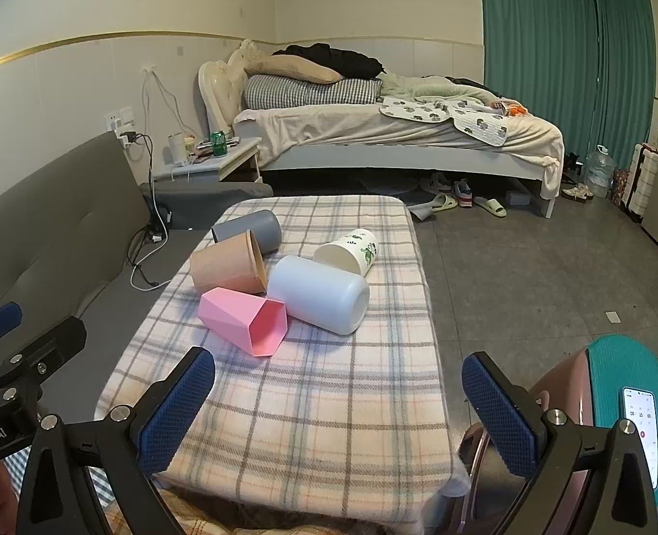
> Check whether the camera can see a white printed cup.
yes
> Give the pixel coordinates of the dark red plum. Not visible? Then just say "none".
none
> Locate a pink faceted cup with one point. Not visible? Then just say "none".
(242, 320)
> Point to the tan cup. Not visible? Then just say "none".
(229, 268)
> Give the pixel coordinates of a grey cup. Not visible? Then just say "none".
(247, 231)
> How far away does pixel (491, 65) sit from the point where this was shot? Use centimeters. Roughly is fine. Spell it out.
two hundred eighteen centimetres
